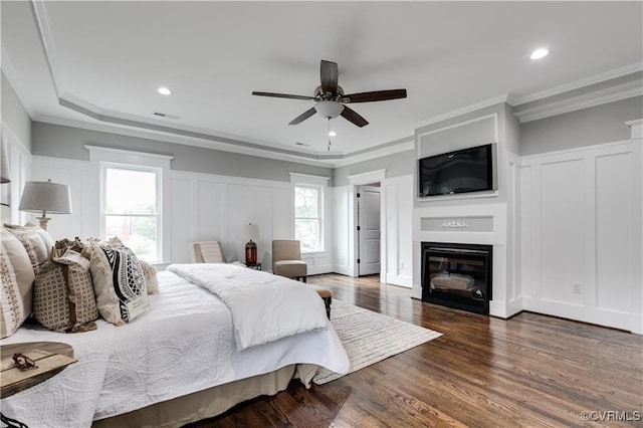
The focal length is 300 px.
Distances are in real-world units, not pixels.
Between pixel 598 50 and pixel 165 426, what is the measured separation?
4517 mm

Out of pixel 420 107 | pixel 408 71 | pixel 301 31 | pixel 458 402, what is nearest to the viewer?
pixel 458 402

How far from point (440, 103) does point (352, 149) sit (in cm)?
255

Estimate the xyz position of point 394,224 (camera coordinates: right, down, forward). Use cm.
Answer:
(143, 21, 586)

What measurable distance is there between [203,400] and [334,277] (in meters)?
4.95

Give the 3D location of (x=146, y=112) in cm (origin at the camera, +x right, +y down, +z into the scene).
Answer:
(-247, -144, 421)

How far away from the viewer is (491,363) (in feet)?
8.47

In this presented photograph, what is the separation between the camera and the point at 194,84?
134 inches

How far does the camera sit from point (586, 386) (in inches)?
87.0

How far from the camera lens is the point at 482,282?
13.0 ft

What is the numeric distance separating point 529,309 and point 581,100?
8.93 feet

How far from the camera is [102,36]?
2523mm

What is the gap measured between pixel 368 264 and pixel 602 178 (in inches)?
175

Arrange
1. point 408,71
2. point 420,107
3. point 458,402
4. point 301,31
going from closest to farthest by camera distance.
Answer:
point 458,402 < point 301,31 < point 408,71 < point 420,107

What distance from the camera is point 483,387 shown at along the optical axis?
221 cm

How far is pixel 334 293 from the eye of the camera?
515 centimetres

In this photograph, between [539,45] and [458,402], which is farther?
[539,45]

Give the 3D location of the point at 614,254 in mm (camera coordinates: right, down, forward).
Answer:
(3362, 467, 3432)

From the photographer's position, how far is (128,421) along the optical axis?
1.61 metres

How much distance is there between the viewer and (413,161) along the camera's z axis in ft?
18.0

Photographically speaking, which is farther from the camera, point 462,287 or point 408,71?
point 462,287

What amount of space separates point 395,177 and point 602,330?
363cm

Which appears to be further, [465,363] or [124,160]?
[124,160]
